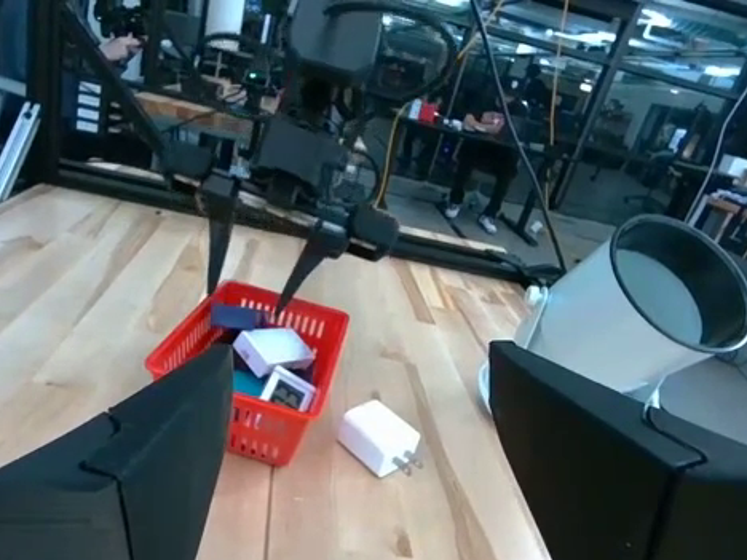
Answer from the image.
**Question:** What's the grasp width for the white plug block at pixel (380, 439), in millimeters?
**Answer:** Close to 42 mm.

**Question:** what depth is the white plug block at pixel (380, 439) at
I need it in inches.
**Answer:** About 13.8 in.

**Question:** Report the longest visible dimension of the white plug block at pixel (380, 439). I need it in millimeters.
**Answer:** Somewhere around 60 mm.

